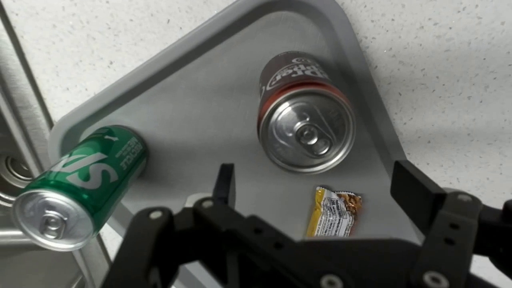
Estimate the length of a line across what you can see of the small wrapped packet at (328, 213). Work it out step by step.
True size ≈ 4.3 cm
Edge pixels: (312, 210), (355, 220)
Apparent size = √((355 − 312)² + (220 − 210)²) = 44 px
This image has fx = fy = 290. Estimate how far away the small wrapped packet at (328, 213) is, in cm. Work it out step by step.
Distance = focal length × true size ÷ apparent size = 290 × 4.3 ÷ 44 = 28.3 cm
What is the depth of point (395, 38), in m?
0.241
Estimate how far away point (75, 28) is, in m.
0.243
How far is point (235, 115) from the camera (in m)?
0.272
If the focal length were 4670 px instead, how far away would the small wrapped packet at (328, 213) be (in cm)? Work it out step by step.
Distance = focal length × true size ÷ apparent size = 4670 × 4.3 ÷ 44 = 456.4 cm
